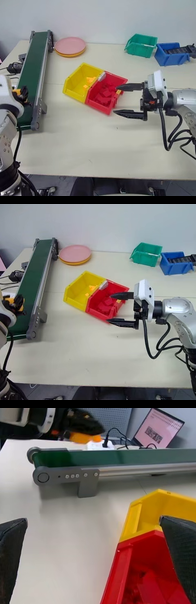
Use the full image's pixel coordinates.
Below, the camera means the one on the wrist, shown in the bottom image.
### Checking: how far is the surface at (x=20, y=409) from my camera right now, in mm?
Approx. 278 mm.

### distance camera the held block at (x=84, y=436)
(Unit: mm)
Approx. 356 mm.

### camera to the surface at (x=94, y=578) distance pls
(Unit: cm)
Approx. 28.9 cm.

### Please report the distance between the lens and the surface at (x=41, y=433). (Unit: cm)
Approx. 31.8 cm.

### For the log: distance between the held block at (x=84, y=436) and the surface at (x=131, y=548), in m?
Approx. 0.214 m.

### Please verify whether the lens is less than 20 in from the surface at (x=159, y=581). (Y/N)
Y.

